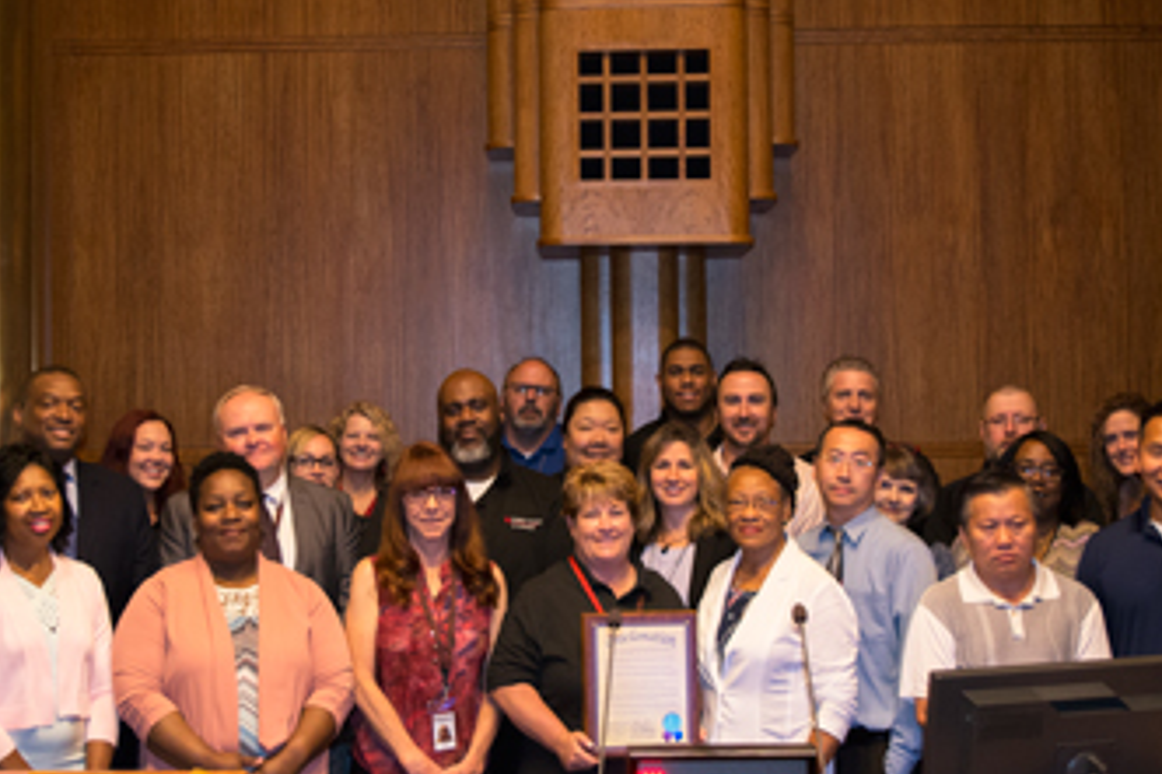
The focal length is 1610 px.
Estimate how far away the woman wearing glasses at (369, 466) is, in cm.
441.8
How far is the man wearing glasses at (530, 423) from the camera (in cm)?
459.4
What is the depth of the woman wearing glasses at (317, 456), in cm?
438.3
